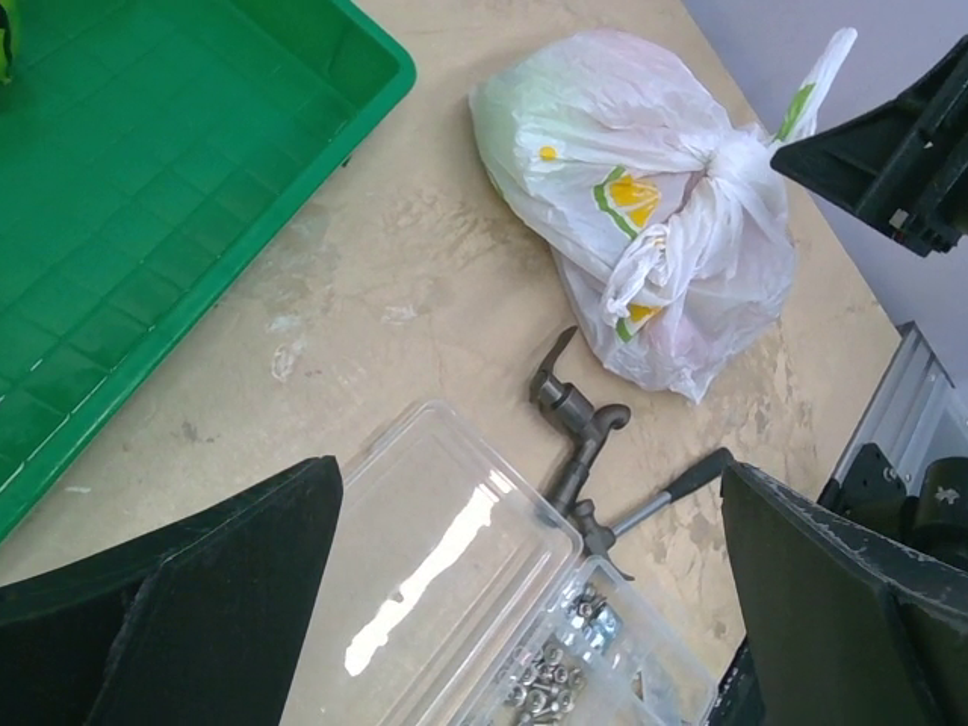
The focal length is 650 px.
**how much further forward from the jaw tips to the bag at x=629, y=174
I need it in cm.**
31.5 centimeters.

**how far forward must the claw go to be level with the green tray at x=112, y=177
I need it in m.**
0.226 meters.

